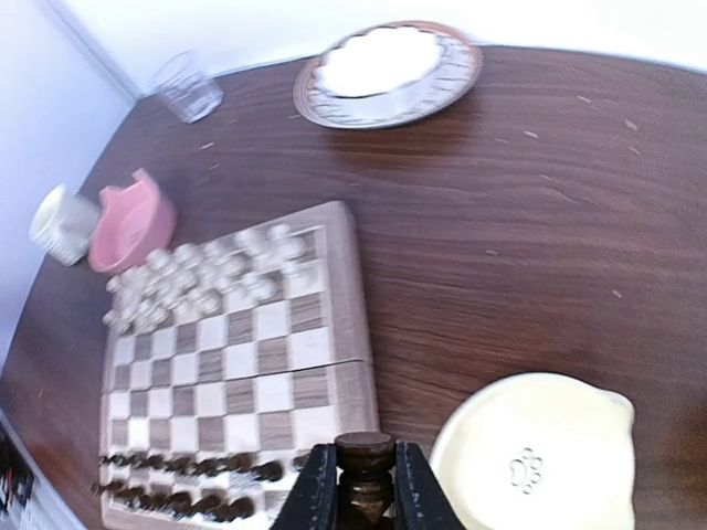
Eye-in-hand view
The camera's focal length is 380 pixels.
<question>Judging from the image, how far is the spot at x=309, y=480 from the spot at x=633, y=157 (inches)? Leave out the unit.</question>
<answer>14.6</answer>
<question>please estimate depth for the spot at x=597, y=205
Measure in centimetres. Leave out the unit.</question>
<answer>27.2</answer>
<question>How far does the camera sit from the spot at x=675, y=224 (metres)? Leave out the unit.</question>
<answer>0.240</answer>
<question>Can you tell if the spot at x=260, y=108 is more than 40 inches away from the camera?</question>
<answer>nope</answer>
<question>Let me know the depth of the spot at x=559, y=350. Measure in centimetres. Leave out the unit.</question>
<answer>23.6</answer>
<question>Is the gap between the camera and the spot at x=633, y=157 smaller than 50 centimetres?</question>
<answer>yep</answer>
